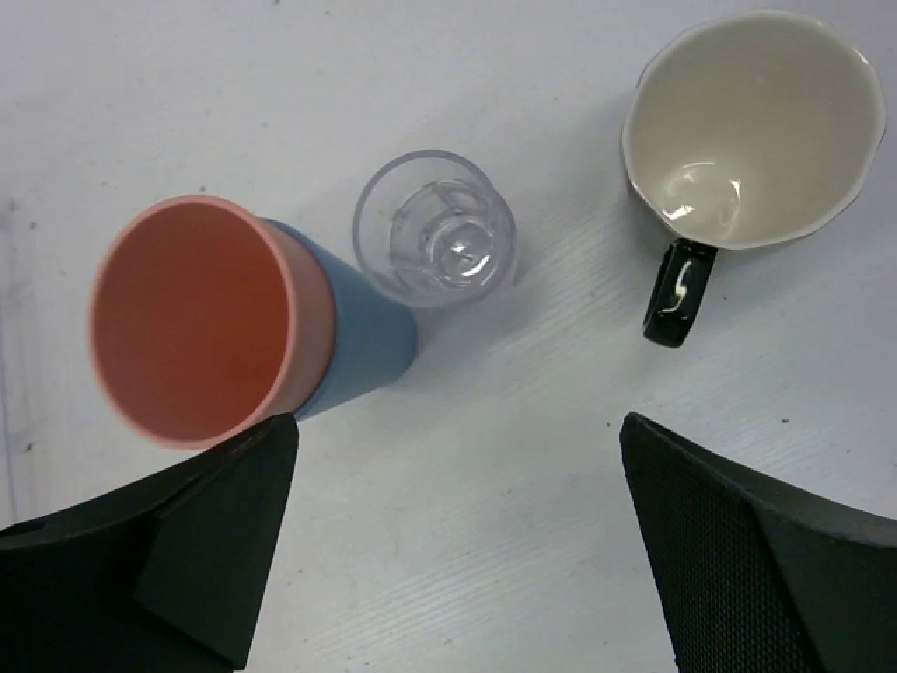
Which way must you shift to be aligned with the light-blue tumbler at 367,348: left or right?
left
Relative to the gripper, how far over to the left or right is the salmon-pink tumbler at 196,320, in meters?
left: 0.112 meters
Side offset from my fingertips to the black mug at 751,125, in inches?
right: 4.9 inches
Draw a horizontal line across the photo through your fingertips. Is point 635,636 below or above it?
below
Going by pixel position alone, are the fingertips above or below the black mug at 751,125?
below
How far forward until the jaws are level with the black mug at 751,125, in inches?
around 5.4 inches
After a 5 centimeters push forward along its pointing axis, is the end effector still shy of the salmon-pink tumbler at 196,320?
yes
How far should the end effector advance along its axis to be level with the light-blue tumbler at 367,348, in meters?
around 0.070 meters
